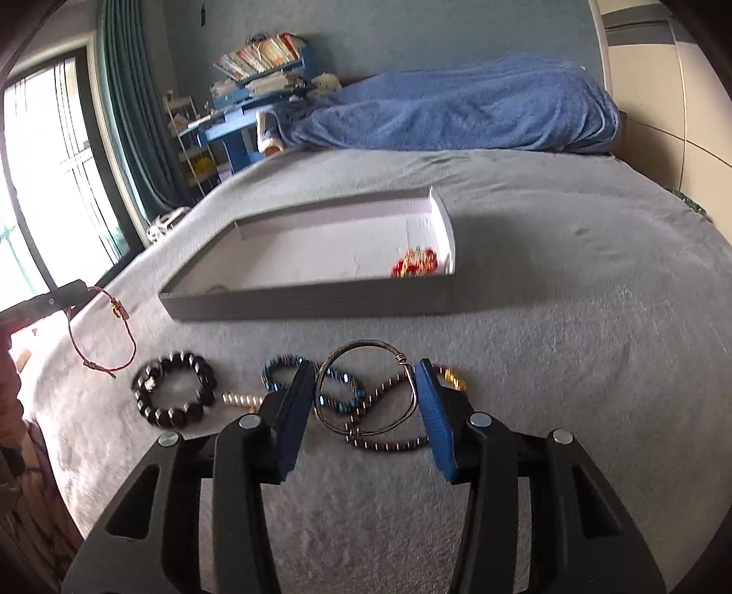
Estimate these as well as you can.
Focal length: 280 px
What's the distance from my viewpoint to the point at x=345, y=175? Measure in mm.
around 596 millimeters
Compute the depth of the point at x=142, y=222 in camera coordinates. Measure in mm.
around 1540 millimeters
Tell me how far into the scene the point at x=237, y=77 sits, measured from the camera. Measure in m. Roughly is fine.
around 1.27 meters
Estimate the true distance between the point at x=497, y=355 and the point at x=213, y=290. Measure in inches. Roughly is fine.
around 12 inches
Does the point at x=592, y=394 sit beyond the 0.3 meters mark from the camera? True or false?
false
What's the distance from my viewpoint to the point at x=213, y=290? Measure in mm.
around 294 millimeters
